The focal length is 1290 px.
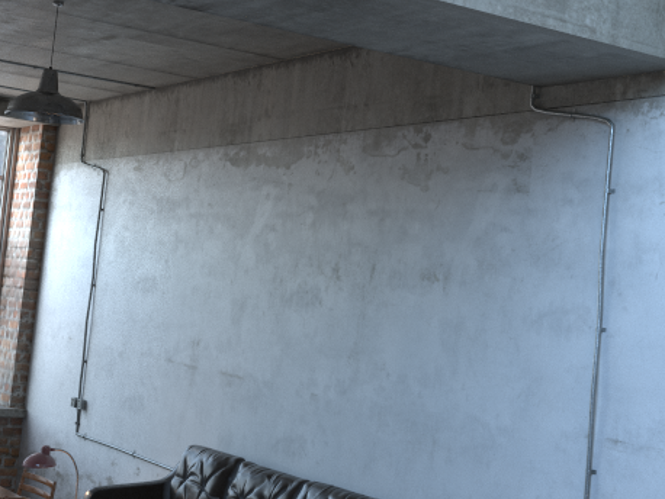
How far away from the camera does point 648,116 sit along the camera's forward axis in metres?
6.39

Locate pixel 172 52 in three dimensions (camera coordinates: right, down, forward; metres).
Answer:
(-1.20, -1.47, 9.54)

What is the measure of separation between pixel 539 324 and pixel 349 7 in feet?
7.29

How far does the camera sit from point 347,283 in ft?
27.7

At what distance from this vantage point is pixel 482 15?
5484 millimetres

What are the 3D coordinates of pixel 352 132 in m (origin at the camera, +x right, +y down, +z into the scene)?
(0.13, -0.78, 8.57)

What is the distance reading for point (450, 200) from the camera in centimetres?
763

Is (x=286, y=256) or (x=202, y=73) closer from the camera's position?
(x=286, y=256)

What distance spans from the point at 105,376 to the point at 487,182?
206 inches

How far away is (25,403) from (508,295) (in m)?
7.25

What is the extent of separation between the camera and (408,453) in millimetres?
7734

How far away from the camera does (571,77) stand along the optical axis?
670 centimetres

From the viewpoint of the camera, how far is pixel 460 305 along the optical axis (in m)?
7.46

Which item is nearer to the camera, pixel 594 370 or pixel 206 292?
pixel 594 370

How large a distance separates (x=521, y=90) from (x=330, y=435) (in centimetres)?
266

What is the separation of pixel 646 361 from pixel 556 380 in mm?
620

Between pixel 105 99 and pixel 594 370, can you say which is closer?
pixel 594 370

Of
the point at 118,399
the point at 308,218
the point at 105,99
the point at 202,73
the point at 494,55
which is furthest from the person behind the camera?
the point at 105,99

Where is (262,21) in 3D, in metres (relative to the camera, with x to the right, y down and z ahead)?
(-0.33, -1.07, 5.98)

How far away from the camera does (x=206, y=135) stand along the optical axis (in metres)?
10.3

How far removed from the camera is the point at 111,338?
37.5ft

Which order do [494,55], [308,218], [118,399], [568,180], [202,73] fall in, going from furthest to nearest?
[118,399]
[202,73]
[308,218]
[568,180]
[494,55]

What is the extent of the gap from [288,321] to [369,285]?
3.21 feet
